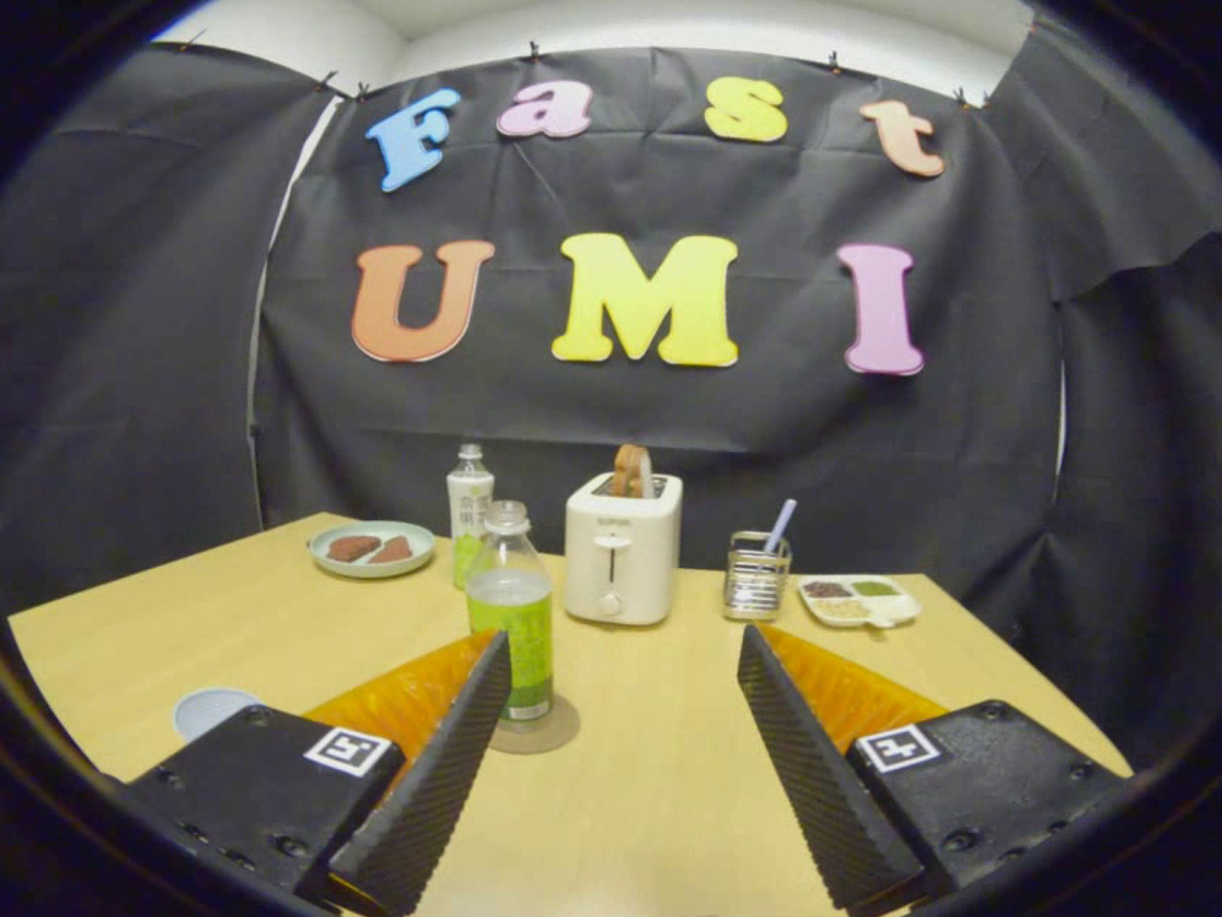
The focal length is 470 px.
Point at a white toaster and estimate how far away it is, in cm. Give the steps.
Pixel: (617, 529)
Opposite edges: (565, 545), (678, 551)
Size in pixels = √((678 - 565)² + (551 - 545)²) = 113 px
Physical size ≈ 13.0 cm
Depth = focal length · physical size / size in pixels = 470 · 13.0 / 113 = 54.1 cm
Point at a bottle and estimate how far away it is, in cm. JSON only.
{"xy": [507, 583], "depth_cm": 28.8}
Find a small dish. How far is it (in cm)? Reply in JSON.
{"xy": [849, 601], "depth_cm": 52.4}
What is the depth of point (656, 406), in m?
0.775
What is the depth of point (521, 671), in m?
0.297
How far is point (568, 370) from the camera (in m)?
0.785
